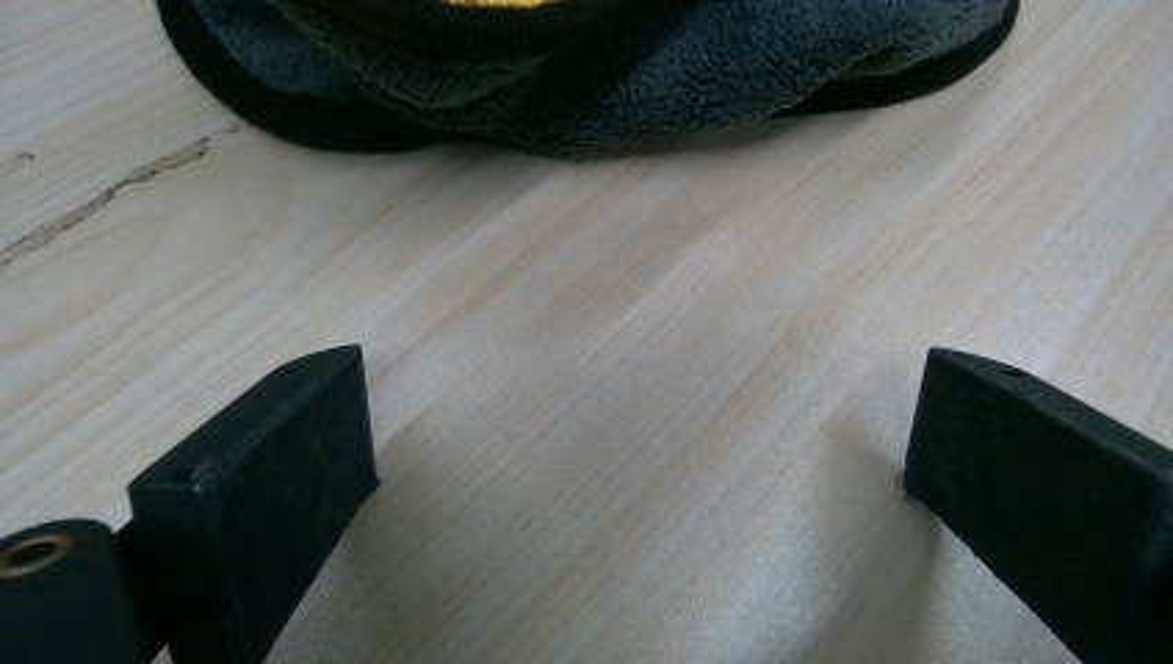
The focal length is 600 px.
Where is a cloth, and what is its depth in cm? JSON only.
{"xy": [596, 70], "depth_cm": 12.0}
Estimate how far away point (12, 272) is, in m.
0.12
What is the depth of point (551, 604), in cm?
9.2
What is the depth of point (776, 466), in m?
0.10
